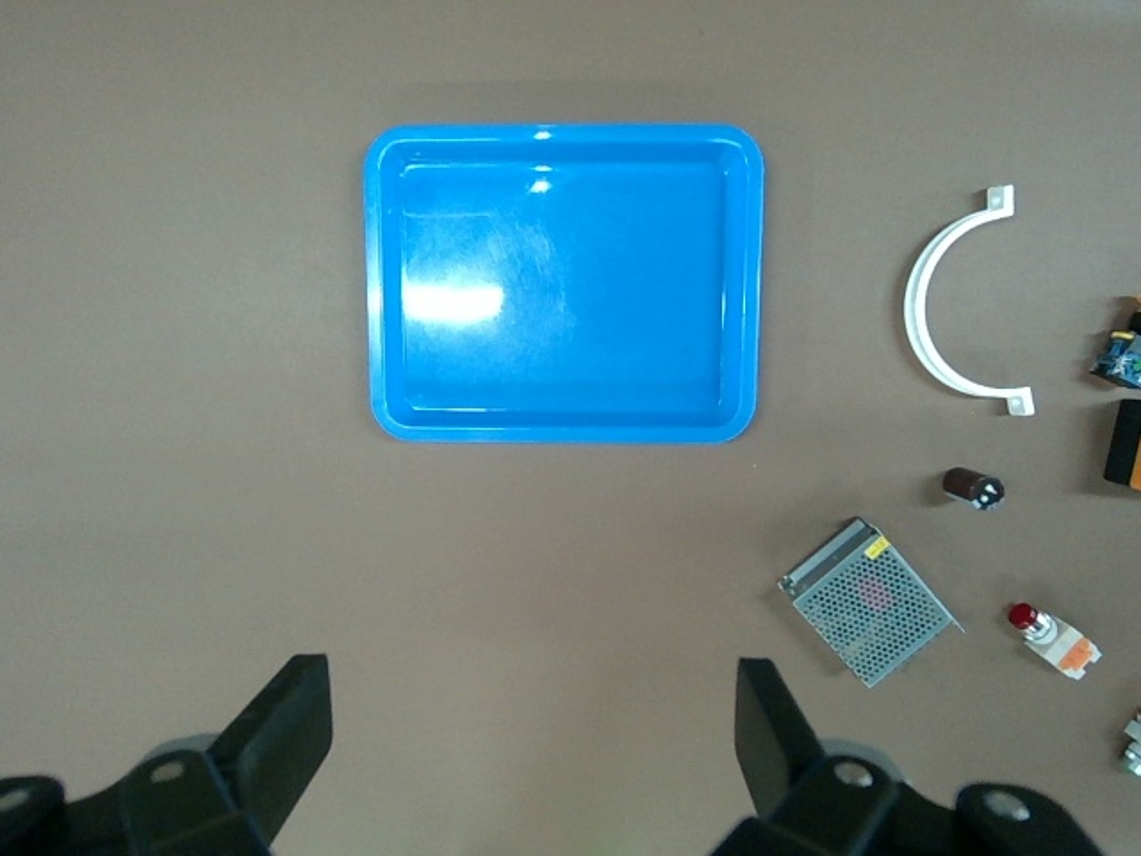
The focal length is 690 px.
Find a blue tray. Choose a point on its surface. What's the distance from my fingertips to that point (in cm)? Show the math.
Where the fingertips would meet: at (532, 697), depth ~ 16.4 cm
Blue tray: at (564, 271), depth ~ 61.1 cm
Ahead = object depth - fingertip depth = 61.1 - 16.4 = 44.7 cm
Right of the fingertips ~ 0.0 cm
Down from the fingertips ~ -20.7 cm
Total distance = sqrt(ahead**2 + right**2 + down**2) = sqrt(44.7**2 + 0.0**2 + (-20.7)**2) = 49.3 cm
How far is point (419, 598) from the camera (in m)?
0.653
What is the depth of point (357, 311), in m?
0.619
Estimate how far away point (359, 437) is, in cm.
63.4
